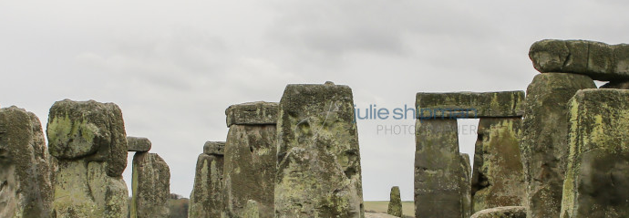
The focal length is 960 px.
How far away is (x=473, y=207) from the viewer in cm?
2527

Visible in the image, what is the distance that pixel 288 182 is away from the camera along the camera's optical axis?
15469 mm

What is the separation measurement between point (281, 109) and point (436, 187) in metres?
9.81

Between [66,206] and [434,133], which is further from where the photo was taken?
[434,133]

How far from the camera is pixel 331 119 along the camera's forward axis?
1594cm

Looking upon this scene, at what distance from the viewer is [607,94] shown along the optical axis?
13.1 metres

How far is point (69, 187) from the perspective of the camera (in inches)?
578

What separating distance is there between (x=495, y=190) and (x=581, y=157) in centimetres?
1225

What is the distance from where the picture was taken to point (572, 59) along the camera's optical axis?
1773 centimetres

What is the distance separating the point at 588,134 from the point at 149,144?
2014cm

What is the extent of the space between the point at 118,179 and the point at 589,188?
7058 millimetres

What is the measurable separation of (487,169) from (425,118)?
84.8 inches

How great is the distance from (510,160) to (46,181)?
12981mm

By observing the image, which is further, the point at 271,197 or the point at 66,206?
the point at 271,197

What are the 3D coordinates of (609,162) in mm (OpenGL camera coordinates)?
(3987, -728, -12766)

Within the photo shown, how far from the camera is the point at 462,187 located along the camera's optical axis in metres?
25.0

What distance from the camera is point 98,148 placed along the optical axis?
14.7 meters

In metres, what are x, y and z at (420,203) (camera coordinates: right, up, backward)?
(2.78, -2.48, -25.01)

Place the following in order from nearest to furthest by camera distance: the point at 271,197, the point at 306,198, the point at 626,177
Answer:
the point at 626,177
the point at 306,198
the point at 271,197

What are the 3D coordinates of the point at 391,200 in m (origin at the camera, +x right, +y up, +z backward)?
(2.14, -2.54, -26.66)

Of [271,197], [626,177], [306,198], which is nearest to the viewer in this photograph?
[626,177]

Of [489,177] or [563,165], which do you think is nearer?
[563,165]

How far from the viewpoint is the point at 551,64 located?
57.8 ft
